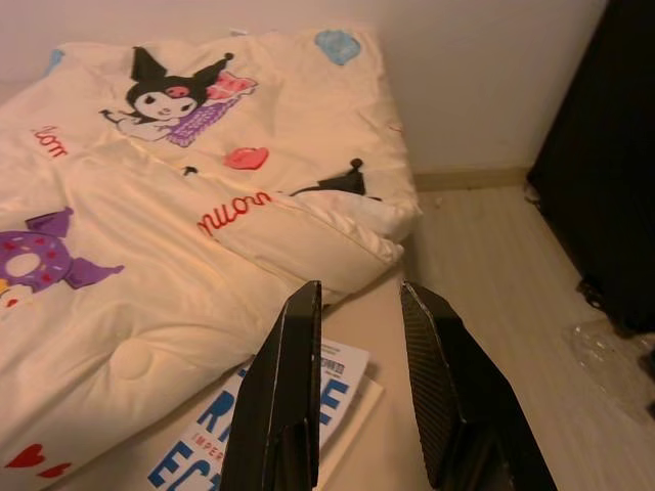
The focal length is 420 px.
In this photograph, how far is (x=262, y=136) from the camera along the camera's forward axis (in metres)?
0.641

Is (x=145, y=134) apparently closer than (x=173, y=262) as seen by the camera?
No

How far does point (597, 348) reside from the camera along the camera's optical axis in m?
0.874

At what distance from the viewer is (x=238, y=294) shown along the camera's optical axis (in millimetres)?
407

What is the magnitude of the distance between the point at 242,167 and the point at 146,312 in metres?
0.270

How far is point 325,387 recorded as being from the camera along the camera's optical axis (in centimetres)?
38.5

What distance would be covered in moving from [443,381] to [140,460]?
40.9 cm

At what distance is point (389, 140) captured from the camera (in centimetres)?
60.1

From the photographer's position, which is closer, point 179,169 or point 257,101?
point 179,169

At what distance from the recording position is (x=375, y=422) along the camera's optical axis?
413 mm

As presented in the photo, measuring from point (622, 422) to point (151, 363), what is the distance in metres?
0.858

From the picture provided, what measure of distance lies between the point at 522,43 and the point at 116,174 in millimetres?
832

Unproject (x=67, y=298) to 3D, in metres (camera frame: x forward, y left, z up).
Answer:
(0.387, 0.239, -0.049)

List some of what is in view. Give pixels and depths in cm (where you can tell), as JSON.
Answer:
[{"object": "book", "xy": [210, 438], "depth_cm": 39.0}, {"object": "clear plastic wrapper", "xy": [614, 358]}]

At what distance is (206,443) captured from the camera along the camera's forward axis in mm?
387

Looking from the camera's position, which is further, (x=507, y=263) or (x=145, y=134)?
(x=507, y=263)

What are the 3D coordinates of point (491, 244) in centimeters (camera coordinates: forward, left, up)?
(104.6, -41.1, -0.2)

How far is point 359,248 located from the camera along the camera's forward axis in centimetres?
44.7
